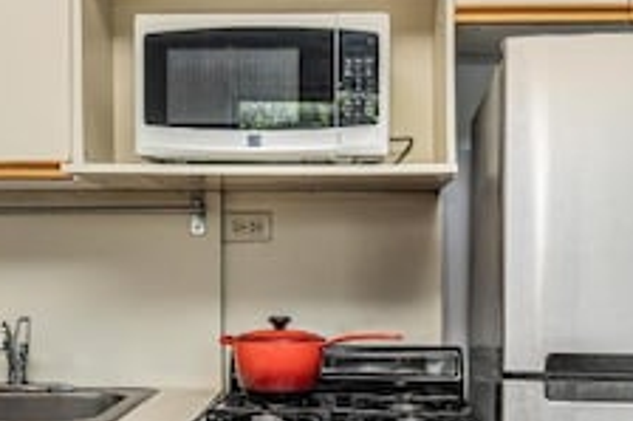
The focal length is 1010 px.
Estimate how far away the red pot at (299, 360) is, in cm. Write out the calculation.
Opposite edges: (219, 339), (402, 338)
Real size ~ 35.2 cm
Size in pixels = sqrt((402 - 219)**2 + (339 - 338)**2) = 183 px
Distance = focal length * real size / size in pixels = 1010 * 35.2 / 183 = 194.3 cm
